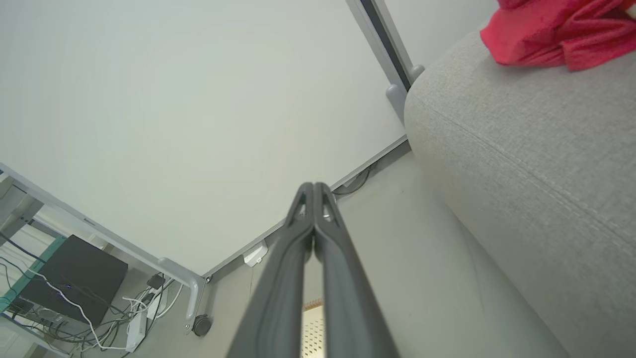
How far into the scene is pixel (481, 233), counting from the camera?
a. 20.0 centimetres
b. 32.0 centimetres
b.
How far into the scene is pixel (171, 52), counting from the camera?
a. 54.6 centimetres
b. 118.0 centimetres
a.
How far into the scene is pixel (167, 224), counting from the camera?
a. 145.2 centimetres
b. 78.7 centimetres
b.
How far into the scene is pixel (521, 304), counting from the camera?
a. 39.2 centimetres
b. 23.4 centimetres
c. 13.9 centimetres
a.
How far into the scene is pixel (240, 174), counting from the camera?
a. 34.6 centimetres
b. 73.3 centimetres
b.
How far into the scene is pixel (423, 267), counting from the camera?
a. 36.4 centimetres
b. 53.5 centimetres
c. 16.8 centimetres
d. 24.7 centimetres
b.
